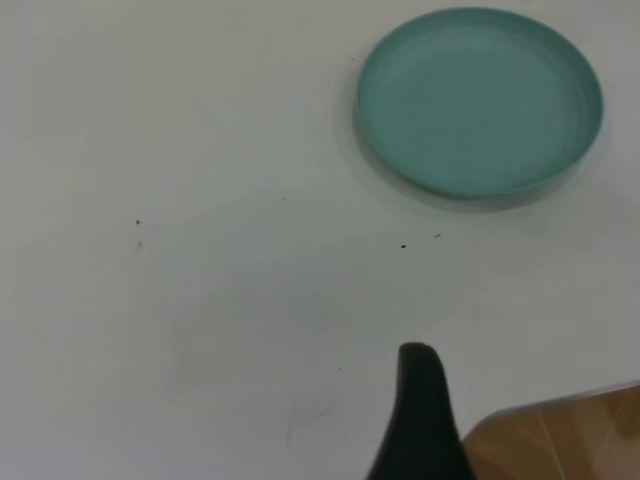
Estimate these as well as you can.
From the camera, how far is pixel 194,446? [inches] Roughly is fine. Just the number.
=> 16
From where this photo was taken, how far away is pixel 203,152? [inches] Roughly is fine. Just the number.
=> 21
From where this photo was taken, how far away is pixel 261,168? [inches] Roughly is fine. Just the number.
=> 20
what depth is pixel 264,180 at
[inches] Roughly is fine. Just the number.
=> 20
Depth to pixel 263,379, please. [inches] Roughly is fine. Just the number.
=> 17
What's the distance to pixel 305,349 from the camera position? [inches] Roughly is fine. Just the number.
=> 17
